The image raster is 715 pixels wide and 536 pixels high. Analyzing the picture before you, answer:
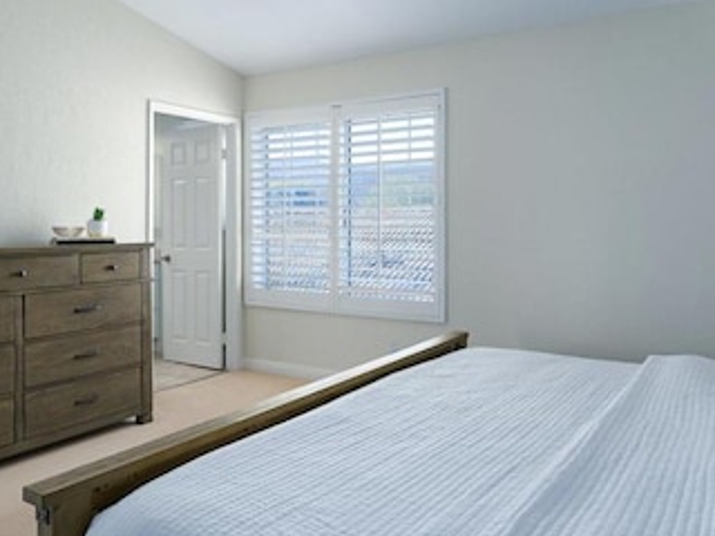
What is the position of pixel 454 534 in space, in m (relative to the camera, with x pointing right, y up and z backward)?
(0.18, -0.47, -1.12)

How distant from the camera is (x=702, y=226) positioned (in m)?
3.01

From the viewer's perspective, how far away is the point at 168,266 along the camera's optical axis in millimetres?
5559

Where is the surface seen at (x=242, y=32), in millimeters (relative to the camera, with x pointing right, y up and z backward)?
(-785, 1671, -4231)

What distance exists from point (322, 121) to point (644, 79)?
233 centimetres

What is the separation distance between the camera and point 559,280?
11.5 feet

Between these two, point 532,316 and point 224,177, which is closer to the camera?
point 532,316

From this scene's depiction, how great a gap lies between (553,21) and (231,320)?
11.0 feet

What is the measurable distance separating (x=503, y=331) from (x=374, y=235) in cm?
115

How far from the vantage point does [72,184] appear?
4051mm

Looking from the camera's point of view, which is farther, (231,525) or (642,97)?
(642,97)

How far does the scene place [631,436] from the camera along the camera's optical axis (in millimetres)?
1503

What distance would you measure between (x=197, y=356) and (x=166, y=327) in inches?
18.0

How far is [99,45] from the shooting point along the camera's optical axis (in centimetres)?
406

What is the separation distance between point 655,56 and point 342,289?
262cm

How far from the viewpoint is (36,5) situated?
12.3ft

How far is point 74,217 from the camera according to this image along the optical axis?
408 cm

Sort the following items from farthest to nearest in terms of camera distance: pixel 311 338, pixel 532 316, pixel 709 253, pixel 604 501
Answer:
pixel 311 338, pixel 532 316, pixel 709 253, pixel 604 501

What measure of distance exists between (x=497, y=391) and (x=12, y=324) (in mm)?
2586

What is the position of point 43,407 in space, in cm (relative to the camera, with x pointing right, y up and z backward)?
(-161, -70, -354)

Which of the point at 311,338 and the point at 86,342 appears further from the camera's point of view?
the point at 311,338

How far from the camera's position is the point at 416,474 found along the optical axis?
139cm

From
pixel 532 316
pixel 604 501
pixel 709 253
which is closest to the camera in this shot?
pixel 604 501
